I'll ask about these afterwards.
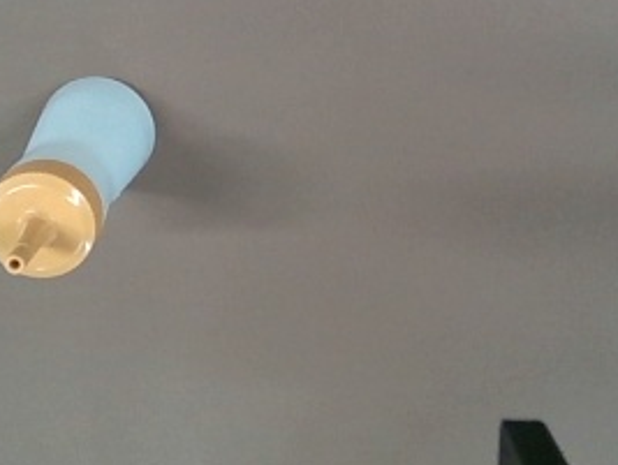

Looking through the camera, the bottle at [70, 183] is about 41.0 cm away.
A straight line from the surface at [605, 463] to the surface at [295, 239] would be 28.2 cm long.
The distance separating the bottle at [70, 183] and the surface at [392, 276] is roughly 25.9 cm.
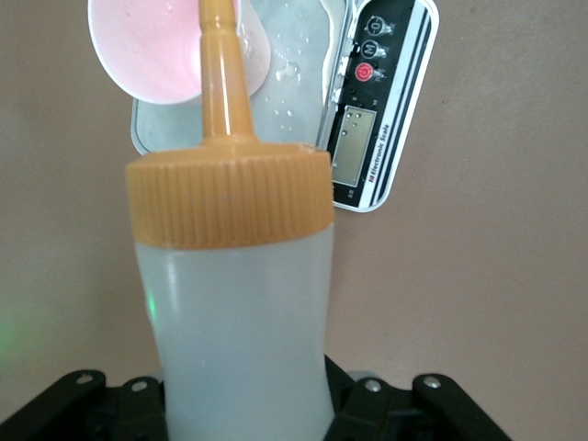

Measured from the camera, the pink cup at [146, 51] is 19.5 cm away.
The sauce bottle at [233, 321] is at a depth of 7.8 cm.
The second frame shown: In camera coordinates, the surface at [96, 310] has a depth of 36.8 cm.
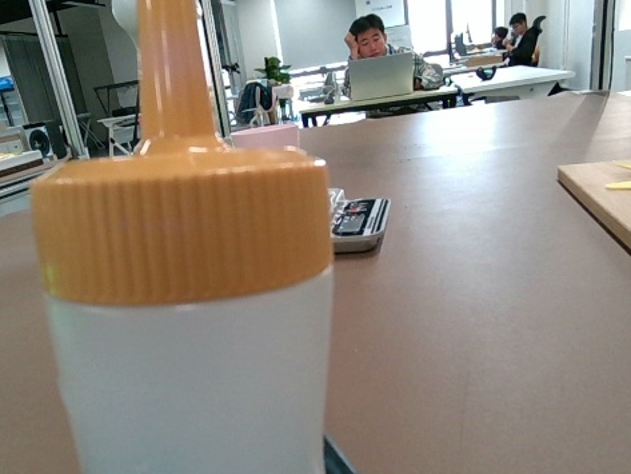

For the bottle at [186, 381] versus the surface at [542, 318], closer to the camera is the bottle at [186, 381].
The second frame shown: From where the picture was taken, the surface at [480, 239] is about 27.2 cm away.
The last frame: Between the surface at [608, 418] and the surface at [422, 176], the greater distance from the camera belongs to the surface at [422, 176].
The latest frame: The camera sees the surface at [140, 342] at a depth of 7.3 cm.
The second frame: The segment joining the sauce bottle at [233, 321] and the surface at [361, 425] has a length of 4.4 cm.
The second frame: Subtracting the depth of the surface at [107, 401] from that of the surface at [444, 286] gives 18.3 cm.
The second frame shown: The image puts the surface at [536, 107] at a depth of 24.4 cm.
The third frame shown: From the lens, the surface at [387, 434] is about 25.3 cm away.
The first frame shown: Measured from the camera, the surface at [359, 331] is 62.1 cm away.
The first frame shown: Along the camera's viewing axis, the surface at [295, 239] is 59.2 cm out.
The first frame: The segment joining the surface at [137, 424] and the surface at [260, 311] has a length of 12.4 cm.
